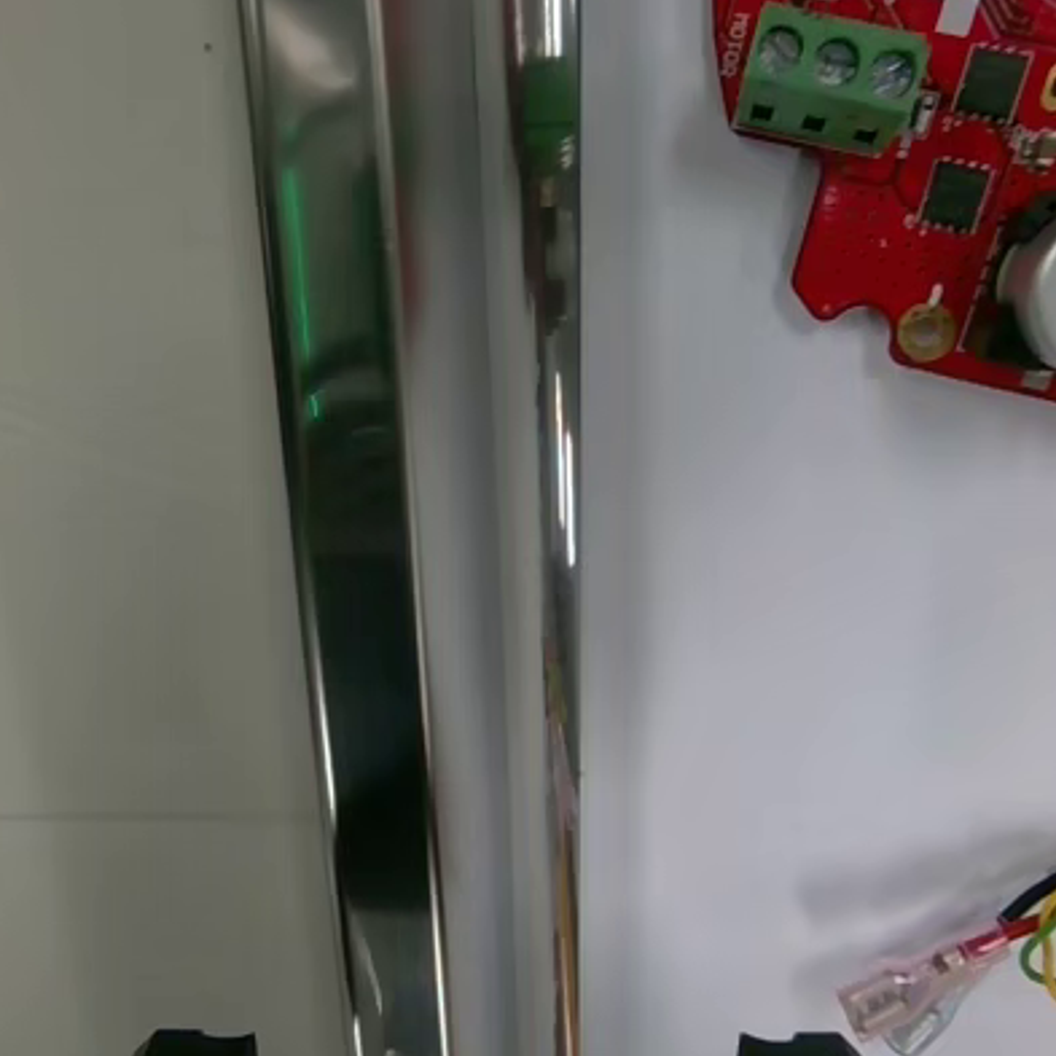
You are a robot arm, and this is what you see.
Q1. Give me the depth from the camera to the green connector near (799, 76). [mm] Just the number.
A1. 94

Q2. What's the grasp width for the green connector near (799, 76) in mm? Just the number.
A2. 15

